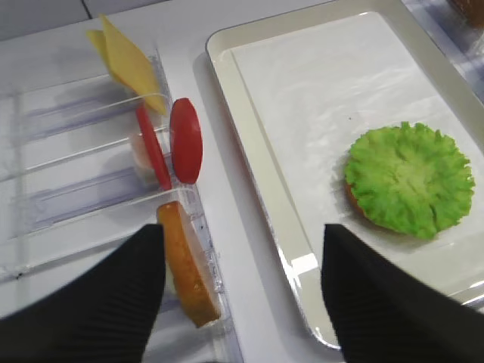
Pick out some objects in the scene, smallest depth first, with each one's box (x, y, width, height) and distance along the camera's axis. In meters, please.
- orange brown toy patty: [157, 201, 63, 126]; 0.248 m
- red toy tomato slice: [136, 105, 36, 86]; 0.325 m
- red toy tomato slice: [170, 98, 33, 86]; 0.332 m
- green toy lettuce: [345, 123, 130, 116]; 0.352 m
- brown toy bun: [345, 182, 20, 35]; 0.356 m
- white tray: [206, 0, 278, 348]; 0.435 m

